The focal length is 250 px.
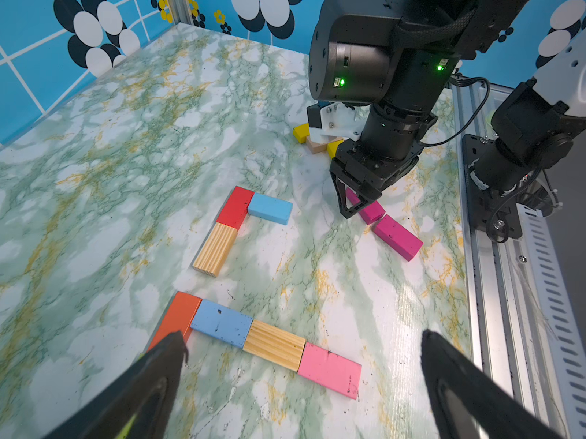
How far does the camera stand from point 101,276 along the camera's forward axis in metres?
0.300

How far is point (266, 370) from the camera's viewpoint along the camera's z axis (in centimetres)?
26.3

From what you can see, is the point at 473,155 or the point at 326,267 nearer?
the point at 326,267

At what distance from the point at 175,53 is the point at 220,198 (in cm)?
41.4

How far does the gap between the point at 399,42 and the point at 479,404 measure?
0.676 ft

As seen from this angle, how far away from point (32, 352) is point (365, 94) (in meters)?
0.396

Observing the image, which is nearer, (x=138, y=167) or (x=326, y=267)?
(x=326, y=267)

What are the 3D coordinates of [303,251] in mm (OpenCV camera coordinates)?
(14, 38, 330)

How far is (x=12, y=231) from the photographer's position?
1.050 ft

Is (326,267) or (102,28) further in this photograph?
(102,28)

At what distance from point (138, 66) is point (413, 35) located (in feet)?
1.889

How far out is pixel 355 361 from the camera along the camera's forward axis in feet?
0.890

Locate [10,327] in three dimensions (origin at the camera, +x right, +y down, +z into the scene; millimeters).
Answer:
(-293, 105, 269)

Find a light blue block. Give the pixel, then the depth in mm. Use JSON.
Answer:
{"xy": [270, 207], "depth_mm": 343}

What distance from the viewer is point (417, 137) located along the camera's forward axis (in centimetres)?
24.7

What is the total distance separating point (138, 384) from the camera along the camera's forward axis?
75 mm

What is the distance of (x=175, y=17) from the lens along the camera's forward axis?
65.4 cm

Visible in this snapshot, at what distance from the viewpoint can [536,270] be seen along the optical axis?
0.334 meters
